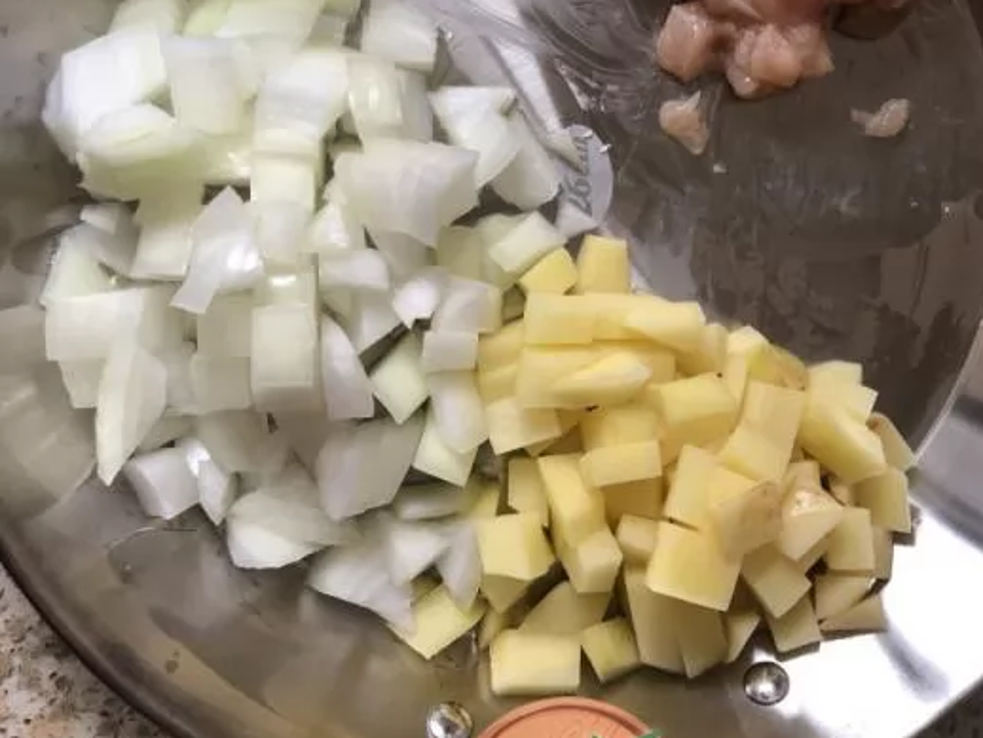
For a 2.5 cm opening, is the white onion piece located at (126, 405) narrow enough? Yes.
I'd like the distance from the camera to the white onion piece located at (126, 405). Around 50 cm.
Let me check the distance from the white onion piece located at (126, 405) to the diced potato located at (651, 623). Around 14 cm.
